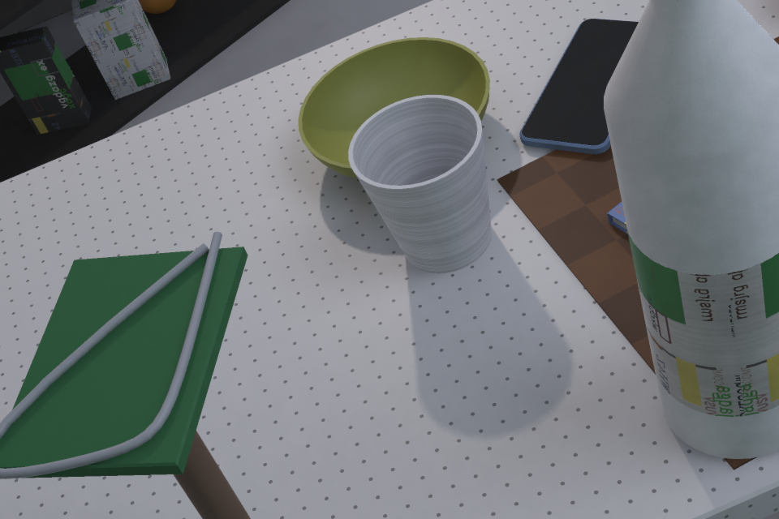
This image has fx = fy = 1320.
When the spot at pixel (125,374) and the cup at pixel (421,152) are compared by camera distance, the farther is the cup at pixel (421,152).
When the phone at pixel (579,91) and the spot at pixel (736,468) are compared by camera distance, the farther is the phone at pixel (579,91).
When the spot at pixel (118,201) and the spot at pixel (217,383) are compared by camera distance, the farther is the spot at pixel (118,201).
When the spot at pixel (324,114) and the spot at pixel (226,391) are compared by camera distance, the farther is the spot at pixel (324,114).
